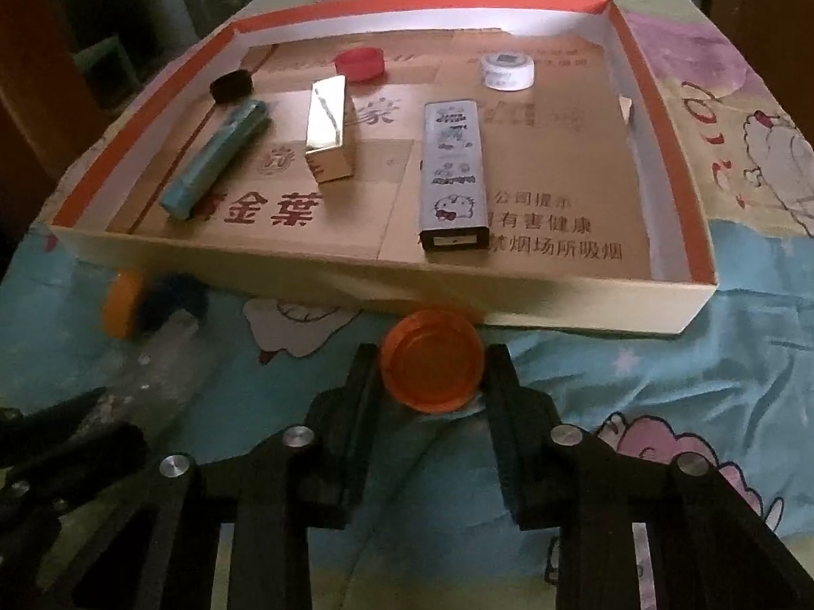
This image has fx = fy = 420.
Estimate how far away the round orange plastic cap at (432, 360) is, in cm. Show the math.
Real span ≈ 3.1 cm
Endpoints: (432, 307), (432, 413)
Apparent span = 413 − 307 = 106 px
Distance from the camera = focal length × real span / apparent span = 420 × 3.1 / 106 = 12.3 cm
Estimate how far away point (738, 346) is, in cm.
11.7
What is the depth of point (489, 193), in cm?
16.9
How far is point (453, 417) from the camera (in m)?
0.117
